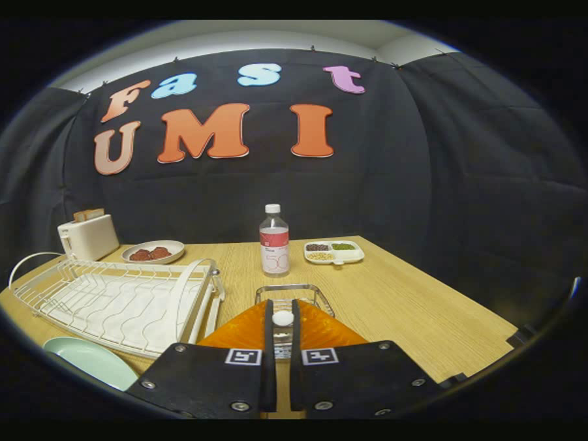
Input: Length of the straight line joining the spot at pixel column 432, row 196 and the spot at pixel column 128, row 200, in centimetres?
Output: Around 121.5 centimetres.
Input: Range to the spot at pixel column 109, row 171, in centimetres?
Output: About 59.3 centimetres from the camera.
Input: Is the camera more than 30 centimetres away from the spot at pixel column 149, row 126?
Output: yep
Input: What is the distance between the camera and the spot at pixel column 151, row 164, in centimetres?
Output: It's roughly 62.4 centimetres from the lens.
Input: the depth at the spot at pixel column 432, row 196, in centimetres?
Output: 76.3 centimetres.
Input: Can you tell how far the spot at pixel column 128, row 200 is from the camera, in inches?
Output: Looks like 24.9 inches.
